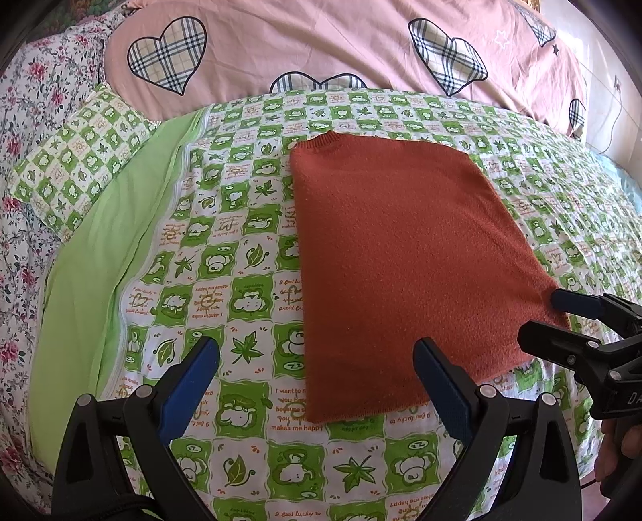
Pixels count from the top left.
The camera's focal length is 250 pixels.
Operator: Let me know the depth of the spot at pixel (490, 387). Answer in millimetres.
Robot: Roughly 67 millimetres.
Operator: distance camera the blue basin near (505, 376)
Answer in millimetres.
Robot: Blue basin not visible.
